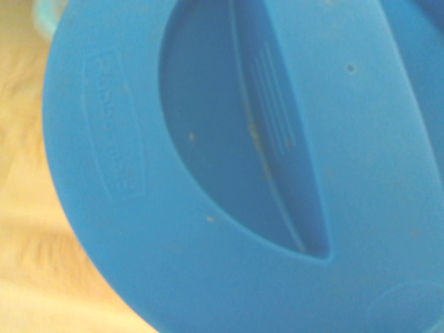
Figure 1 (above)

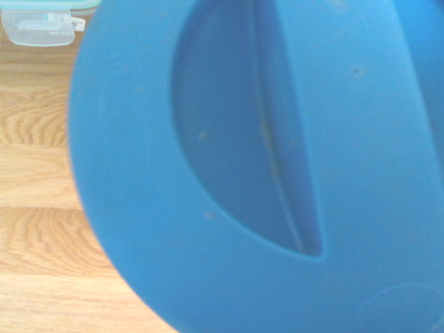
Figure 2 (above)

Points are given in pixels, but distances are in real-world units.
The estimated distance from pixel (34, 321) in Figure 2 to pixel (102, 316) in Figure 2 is 4.9 cm.
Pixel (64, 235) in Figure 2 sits 32.8 cm from the camera.
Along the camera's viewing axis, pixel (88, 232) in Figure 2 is 33.0 cm out.
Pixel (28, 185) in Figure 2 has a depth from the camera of 33.6 cm.
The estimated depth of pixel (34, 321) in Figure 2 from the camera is 31.3 cm.
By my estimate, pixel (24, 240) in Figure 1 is 36.2 cm from the camera.
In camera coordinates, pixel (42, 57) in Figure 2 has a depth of 36.0 cm.
